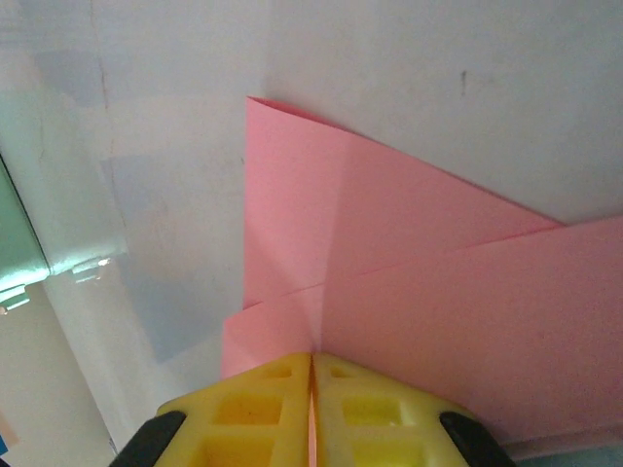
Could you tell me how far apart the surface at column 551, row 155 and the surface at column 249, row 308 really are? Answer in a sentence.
The distance from the surface at column 551, row 155 to the surface at column 249, row 308 is 0.082 m.
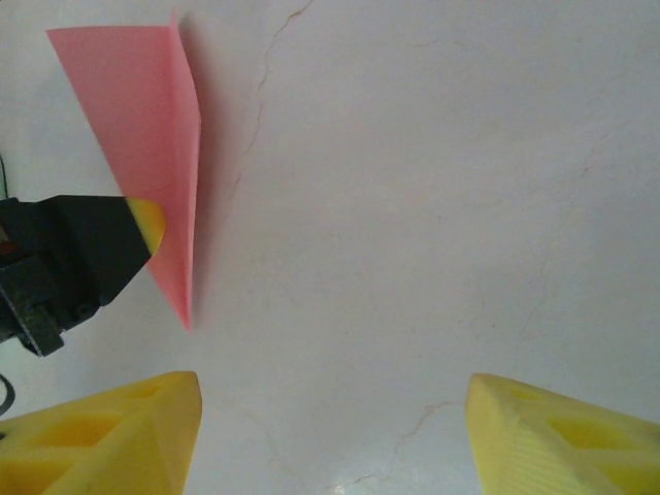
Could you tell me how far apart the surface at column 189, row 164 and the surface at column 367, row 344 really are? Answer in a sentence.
The distance from the surface at column 189, row 164 to the surface at column 367, row 344 is 0.163 m.
